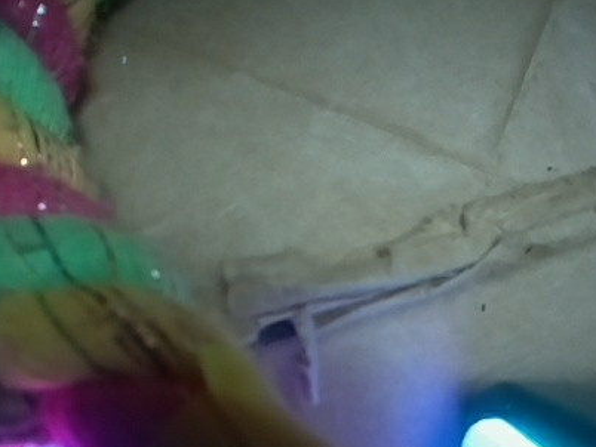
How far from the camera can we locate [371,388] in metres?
0.066

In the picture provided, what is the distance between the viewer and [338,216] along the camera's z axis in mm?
69

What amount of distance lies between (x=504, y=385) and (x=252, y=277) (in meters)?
0.036

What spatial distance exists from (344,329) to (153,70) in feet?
0.154

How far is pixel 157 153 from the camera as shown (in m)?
0.071

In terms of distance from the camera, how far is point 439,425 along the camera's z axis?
6.6cm

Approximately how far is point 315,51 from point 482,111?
25mm

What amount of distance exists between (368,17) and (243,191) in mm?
31

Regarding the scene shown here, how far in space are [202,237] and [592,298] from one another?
0.053 meters

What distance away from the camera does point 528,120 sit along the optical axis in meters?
0.070

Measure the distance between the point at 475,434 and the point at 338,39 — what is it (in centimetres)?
5.7

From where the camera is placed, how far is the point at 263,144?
0.071m

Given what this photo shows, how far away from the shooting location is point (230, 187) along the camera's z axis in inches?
2.76

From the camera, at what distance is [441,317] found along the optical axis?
67 millimetres

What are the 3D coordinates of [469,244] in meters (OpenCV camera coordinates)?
(0.023, 0.003, 0.066)

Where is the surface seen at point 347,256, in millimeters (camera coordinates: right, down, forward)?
(7, 5, 68)

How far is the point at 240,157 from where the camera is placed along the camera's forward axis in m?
0.070

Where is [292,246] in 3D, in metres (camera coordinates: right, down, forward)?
(-0.001, 0.003, 0.068)
